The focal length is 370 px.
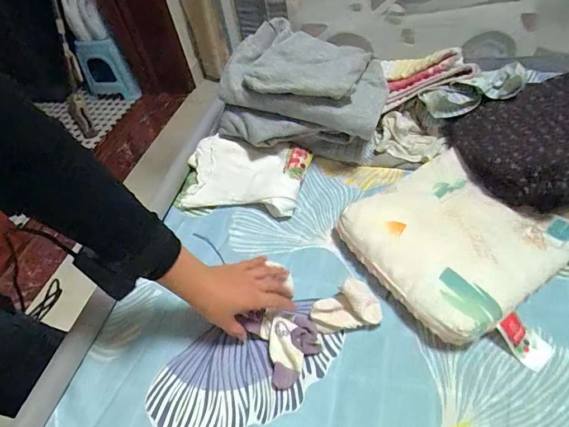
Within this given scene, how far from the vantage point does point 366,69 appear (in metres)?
0.662

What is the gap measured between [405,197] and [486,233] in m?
0.128

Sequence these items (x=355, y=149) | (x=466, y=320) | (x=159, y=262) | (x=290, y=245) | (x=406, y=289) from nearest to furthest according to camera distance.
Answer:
(x=159, y=262)
(x=466, y=320)
(x=406, y=289)
(x=290, y=245)
(x=355, y=149)

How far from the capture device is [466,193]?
605 mm

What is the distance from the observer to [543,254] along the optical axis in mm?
520

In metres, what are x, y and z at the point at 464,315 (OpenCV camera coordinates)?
(0.222, 0.125, 0.455)

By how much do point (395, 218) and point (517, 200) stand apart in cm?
18.7

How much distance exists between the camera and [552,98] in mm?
592

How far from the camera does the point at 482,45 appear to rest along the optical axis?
168.8cm

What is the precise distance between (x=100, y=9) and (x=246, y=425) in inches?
76.69

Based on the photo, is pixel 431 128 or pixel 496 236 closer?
pixel 496 236

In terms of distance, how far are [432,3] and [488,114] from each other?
1.205 meters

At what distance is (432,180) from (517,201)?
0.427 feet

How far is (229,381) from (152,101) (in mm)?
1723

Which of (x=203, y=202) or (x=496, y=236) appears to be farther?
(x=203, y=202)

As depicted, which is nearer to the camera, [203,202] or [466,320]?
[466,320]

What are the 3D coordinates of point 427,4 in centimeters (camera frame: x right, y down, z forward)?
(61.6, -89.7, 158.8)

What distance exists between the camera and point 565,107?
22.21 inches

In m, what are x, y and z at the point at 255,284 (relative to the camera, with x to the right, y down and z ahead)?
(-0.038, 0.095, 0.493)

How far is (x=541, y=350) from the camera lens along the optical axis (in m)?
0.471

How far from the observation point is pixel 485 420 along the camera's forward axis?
1.434ft

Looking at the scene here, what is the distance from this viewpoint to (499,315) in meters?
0.477

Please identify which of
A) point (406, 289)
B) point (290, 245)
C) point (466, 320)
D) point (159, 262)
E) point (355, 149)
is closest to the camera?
point (159, 262)
